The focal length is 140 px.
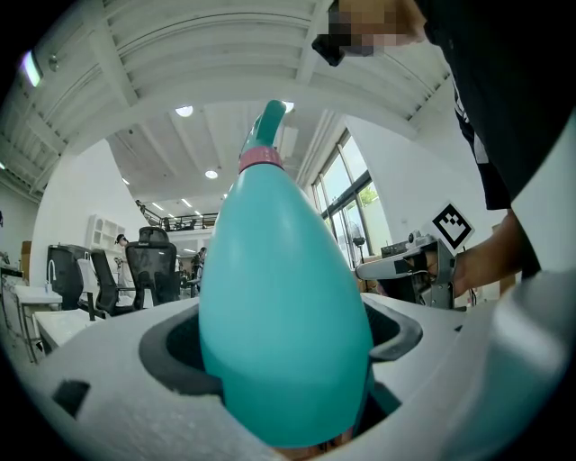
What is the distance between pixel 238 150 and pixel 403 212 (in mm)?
6074

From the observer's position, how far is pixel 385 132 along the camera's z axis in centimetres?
206.3

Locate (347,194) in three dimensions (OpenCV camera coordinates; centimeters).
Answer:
(192.7, -109.4, 412.4)

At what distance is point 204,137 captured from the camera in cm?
415.0

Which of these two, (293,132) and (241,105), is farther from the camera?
(293,132)

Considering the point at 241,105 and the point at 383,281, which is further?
the point at 241,105

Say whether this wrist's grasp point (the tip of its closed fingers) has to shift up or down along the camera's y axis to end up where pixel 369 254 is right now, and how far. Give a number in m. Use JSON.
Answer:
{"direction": "down", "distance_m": 0.673}

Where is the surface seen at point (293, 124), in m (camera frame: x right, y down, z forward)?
(0.198, -3.779, 4.217)

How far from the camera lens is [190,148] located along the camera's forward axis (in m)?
4.363

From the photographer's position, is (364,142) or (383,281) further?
(364,142)

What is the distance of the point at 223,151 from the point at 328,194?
4.882m

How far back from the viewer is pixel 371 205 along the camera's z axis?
131.98 inches

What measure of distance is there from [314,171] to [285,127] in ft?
7.725

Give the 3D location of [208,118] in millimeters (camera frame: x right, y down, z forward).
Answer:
(-2759, -3810, 3499)

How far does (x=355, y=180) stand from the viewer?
363.6cm

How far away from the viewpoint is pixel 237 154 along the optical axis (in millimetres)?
5321

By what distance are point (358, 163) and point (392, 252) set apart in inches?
118.00

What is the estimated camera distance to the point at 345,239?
4703 millimetres

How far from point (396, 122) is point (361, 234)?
3095 millimetres

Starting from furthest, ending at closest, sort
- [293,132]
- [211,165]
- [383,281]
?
[211,165]
[293,132]
[383,281]

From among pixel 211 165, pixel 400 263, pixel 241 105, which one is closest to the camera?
pixel 400 263

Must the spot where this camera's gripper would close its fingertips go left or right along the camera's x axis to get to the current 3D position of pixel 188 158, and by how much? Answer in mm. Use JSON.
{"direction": "left", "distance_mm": 4418}

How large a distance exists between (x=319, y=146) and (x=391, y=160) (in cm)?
323.1

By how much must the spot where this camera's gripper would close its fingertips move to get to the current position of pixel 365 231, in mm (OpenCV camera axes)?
(2200, 39, 3451)

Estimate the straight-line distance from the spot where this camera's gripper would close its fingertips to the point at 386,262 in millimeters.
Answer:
148

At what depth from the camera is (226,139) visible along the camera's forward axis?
4498 mm

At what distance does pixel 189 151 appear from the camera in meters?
4.498
